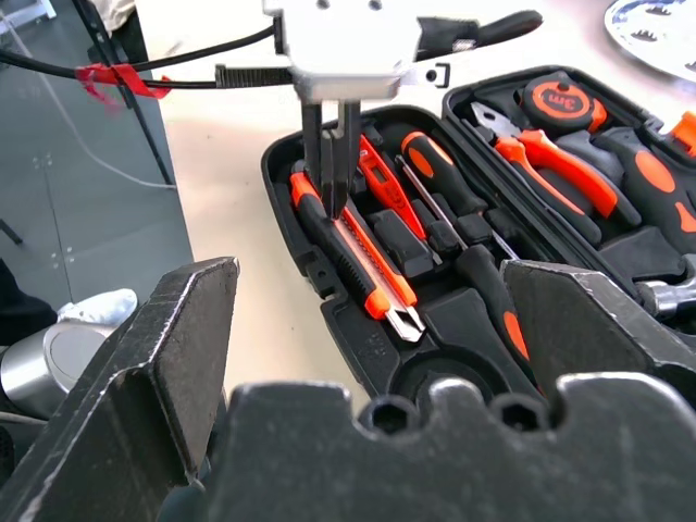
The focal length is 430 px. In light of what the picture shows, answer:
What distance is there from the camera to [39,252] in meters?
1.109

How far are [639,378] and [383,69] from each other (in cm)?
13.8

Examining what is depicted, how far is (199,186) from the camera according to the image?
300 millimetres

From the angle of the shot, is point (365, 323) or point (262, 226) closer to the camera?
point (365, 323)

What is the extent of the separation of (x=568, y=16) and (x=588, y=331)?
49.9 cm

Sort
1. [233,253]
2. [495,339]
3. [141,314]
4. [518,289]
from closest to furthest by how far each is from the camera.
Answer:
[141,314] → [518,289] → [495,339] → [233,253]

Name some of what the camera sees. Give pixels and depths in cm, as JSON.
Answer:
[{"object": "black-and-orange-handled screwdriver", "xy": [434, 163], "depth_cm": 29.3}, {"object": "orange-and-black utility knife", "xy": [365, 256], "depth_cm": 25.3}, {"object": "pliers", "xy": [543, 151], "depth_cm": 29.9}]

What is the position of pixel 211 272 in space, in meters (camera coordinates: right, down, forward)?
(-0.026, 0.002, 0.085)

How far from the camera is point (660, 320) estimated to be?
0.234m

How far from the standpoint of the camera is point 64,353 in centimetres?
34.9

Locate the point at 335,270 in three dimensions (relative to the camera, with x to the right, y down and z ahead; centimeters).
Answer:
(-0.5, 0.4, 24.5)

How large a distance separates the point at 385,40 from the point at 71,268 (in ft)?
3.807

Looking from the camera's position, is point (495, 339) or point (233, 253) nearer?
point (495, 339)

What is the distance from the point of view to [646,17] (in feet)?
1.393

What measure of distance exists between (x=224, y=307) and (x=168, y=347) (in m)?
0.031

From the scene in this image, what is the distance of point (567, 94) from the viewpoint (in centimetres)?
33.4

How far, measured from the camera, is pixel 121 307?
0.977 metres

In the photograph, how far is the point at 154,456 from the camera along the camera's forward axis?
0.210 ft
